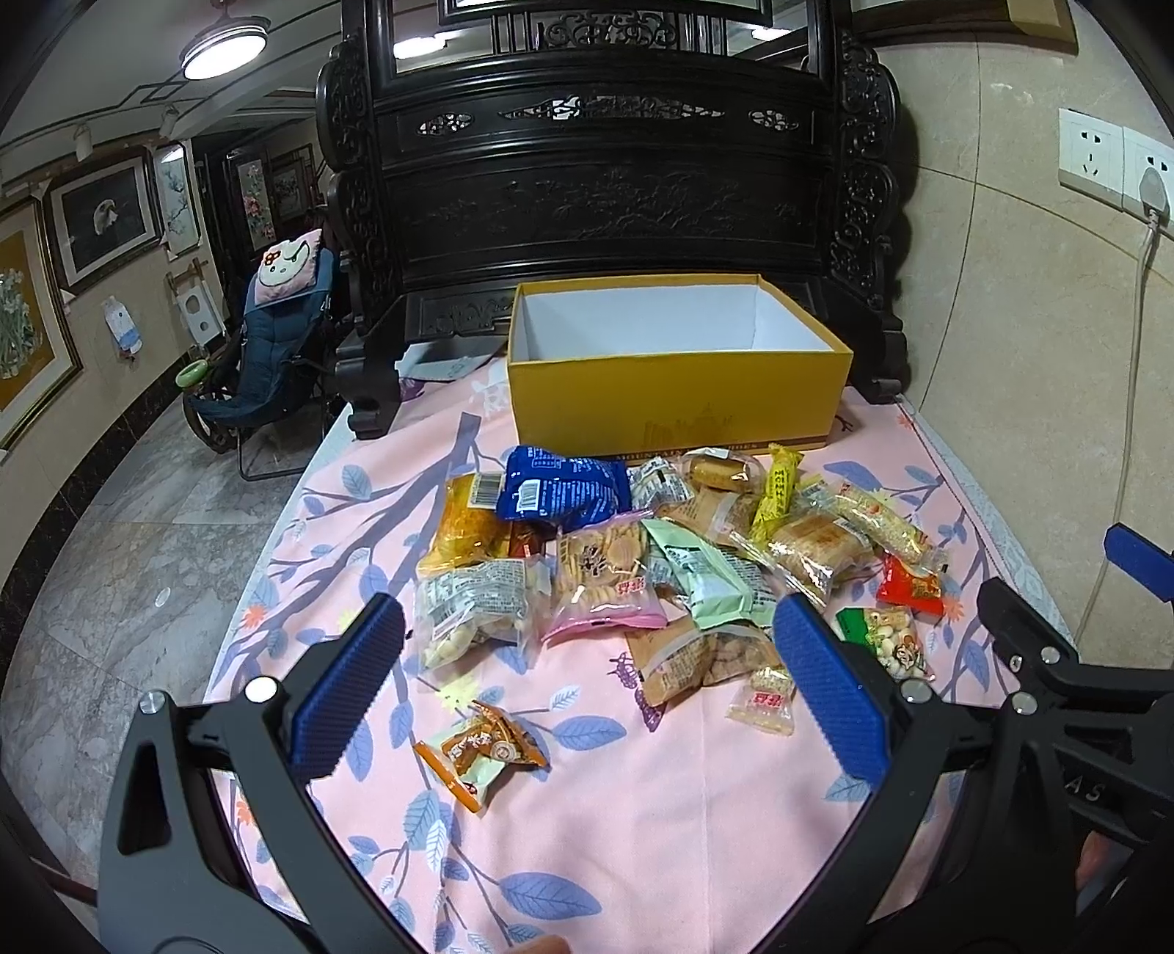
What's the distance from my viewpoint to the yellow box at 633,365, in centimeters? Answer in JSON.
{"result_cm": 36.0}
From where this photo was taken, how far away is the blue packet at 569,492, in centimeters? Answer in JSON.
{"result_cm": 35.8}
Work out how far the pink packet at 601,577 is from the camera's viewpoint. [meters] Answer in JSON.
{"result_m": 0.308}
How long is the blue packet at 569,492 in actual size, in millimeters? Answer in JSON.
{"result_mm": 110}
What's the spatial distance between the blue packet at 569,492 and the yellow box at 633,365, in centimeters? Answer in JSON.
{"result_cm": 11.5}
